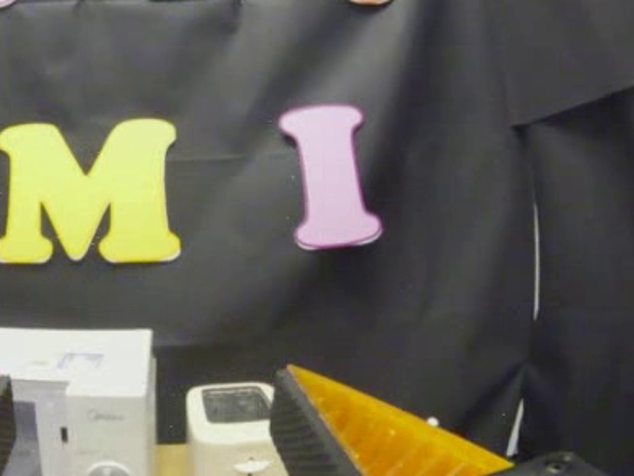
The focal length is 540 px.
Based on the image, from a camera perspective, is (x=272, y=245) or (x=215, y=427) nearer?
(x=215, y=427)

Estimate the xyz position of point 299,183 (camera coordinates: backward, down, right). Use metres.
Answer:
(-1.032, -0.121, -0.034)

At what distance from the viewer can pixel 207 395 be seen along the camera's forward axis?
699 millimetres

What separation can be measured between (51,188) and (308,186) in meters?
0.505

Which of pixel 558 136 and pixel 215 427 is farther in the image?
pixel 558 136

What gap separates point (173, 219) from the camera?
966 millimetres

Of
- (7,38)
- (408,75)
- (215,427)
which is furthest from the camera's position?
(408,75)

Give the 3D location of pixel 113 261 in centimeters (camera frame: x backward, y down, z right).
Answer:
(-92.6, 5.6, -37.8)

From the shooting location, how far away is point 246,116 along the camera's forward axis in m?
1.014

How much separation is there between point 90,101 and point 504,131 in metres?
0.914

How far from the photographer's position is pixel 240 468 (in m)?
0.546

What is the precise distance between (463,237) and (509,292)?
185 mm

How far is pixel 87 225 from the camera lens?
910 millimetres

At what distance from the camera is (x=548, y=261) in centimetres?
108.5

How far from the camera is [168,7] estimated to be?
3.199 ft

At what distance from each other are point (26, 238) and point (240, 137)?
47.7 centimetres

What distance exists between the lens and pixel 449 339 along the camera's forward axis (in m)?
1.100
